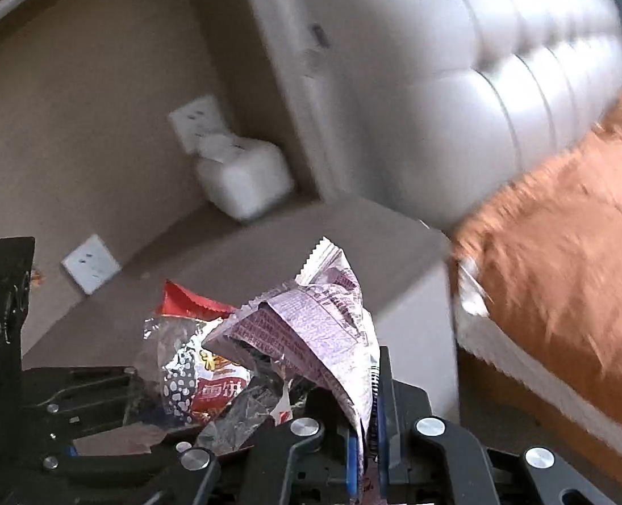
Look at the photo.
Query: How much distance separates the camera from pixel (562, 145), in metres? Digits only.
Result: 0.76
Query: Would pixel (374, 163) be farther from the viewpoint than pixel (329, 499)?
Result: yes
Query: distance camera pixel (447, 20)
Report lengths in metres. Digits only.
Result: 0.52
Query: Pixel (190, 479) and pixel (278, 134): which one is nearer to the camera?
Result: pixel (190, 479)
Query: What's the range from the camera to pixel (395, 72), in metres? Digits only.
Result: 0.54
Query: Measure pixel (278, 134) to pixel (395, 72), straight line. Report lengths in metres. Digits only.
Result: 0.25
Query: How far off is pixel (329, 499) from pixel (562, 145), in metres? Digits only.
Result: 1.04
